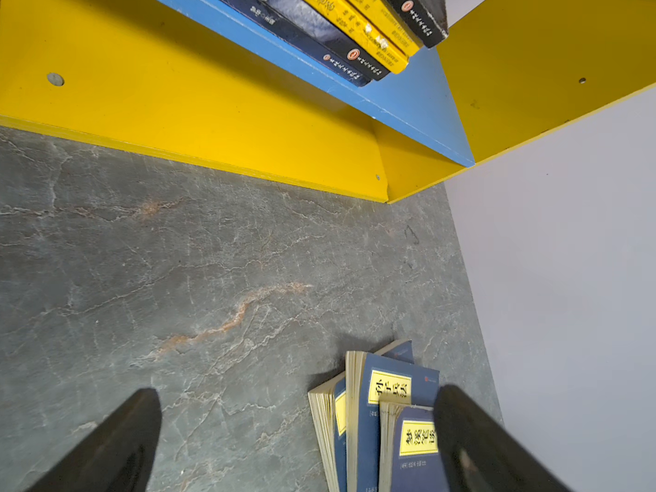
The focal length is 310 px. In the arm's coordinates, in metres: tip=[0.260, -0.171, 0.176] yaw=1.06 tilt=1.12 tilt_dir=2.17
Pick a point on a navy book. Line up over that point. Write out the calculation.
Navy book: pixel (386, 380)
Going straight down, the gripper lands at: (116, 406)
Offset right in the picture ~ 0.261 m
Offset up in the picture ~ 0.020 m
Picture right, in the arm's axes = (cos(yaw), sin(yaw)) = (cos(1.06), sin(1.06)) = (0.489, 0.872)
Picture up, in the arm's axes = (-sin(yaw), cos(yaw)) = (-0.872, 0.489)
Move = offset right * picture right + offset up * picture up = 0.261 * (0.489, 0.872) + 0.020 * (-0.872, 0.489) = (0.110, 0.237) m
New position = tip + move = (0.260, -0.171) + (0.110, 0.237) = (0.370, 0.066) m
Distance to move = sqrt(0.110**2 + 0.237**2) = 0.261 m
Lined up before moving (within 0.02 m)? 0.261 >= 0.02, so no
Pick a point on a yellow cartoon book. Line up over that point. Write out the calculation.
Yellow cartoon book: pixel (349, 17)
Going straight down, the gripper lands at: (116, 406)
Offset right in the picture ~ 0.024 m
Offset up in the picture ~ 0.180 m
Picture right, in the arm's axes = (cos(yaw), sin(yaw)) = (cos(1.06), sin(1.06)) = (0.489, 0.872)
Picture up, in the arm's axes = (-sin(yaw), cos(yaw)) = (-0.872, 0.489)
Move = offset right * picture right + offset up * picture up = 0.024 * (0.489, 0.872) + 0.180 * (-0.872, 0.489) = (-0.145, 0.109) m
New position = tip + move = (0.260, -0.171) + (-0.145, 0.109) = (0.115, -0.062) m
Distance to move = sqrt((-0.145)**2 + 0.109**2) = 0.181 m
Lined up before moving (within 0.02 m)? 0.181 >= 0.02, so no
